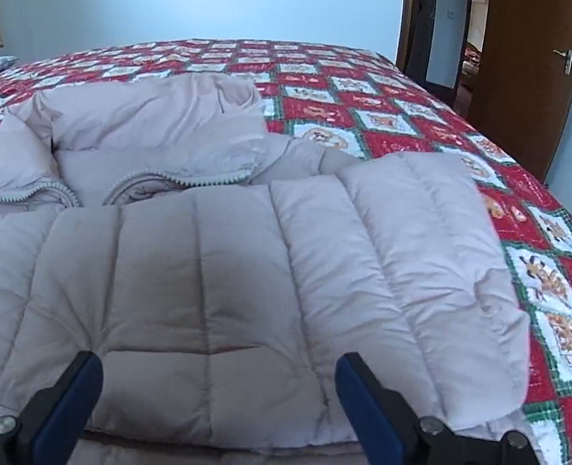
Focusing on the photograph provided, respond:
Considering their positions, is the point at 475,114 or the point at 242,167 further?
the point at 475,114

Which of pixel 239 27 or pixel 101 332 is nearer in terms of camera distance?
pixel 101 332

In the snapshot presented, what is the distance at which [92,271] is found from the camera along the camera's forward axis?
14.7 cm

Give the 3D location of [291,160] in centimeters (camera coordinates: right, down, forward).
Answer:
(0.5, -5.6, 26.3)

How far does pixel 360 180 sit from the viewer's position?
201mm

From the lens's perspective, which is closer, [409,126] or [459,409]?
[459,409]

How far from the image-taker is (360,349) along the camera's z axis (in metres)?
0.13

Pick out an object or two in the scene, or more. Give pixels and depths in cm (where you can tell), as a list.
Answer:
- bedspread (557,275)
- coat (205,275): 15.4 cm

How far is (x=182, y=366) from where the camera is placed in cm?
11.8

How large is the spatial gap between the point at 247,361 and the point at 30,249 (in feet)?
0.49

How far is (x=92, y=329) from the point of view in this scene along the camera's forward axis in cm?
12.5

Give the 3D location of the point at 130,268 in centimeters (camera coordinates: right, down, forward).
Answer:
(-7.5, 1.7, 15.1)

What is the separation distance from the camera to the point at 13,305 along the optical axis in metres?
0.13

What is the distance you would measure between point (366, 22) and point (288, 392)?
2.26m

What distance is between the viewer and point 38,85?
1.945ft

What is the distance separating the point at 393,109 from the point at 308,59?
1.219ft

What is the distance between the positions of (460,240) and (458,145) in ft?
1.06

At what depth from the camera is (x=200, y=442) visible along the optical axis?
98 millimetres
